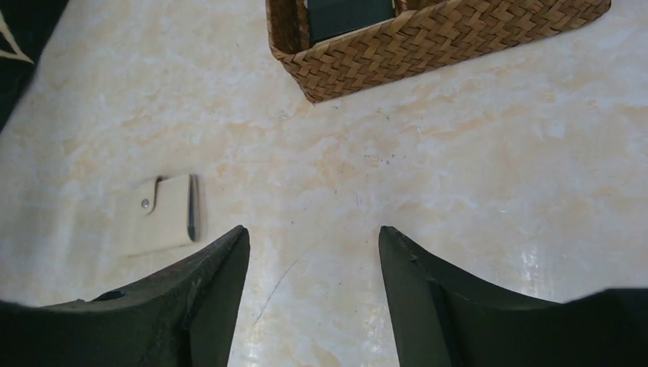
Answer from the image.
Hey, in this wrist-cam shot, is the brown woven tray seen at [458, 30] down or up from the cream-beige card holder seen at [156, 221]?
up
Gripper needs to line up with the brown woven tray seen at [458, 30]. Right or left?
right
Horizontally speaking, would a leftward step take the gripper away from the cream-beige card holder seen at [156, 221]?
no
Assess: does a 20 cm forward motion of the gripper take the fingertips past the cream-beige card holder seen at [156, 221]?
yes
